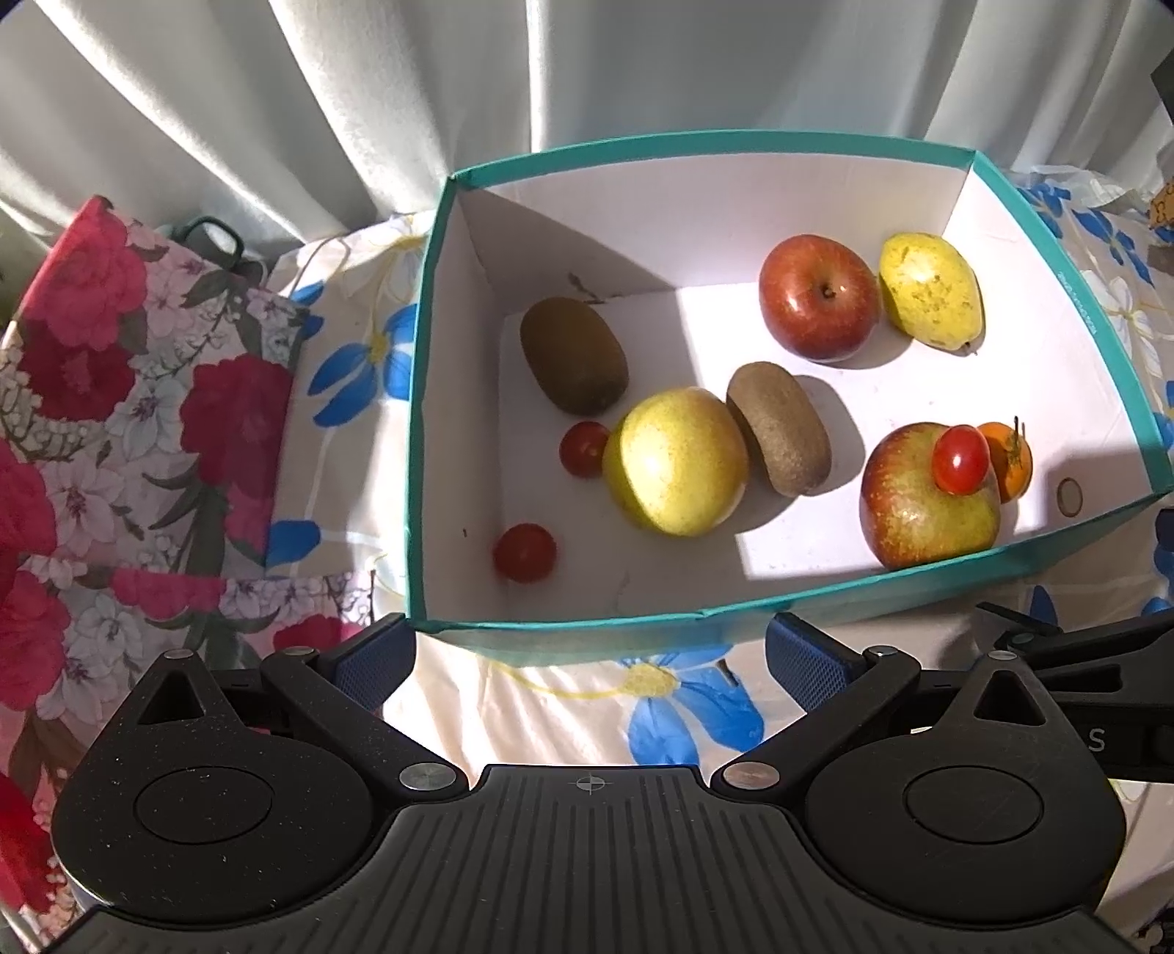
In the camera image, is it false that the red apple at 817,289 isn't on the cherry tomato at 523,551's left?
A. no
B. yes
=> A. no
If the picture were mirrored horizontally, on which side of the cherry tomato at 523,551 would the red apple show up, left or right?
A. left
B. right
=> A. left
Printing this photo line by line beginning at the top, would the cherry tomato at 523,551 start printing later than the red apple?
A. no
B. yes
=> B. yes
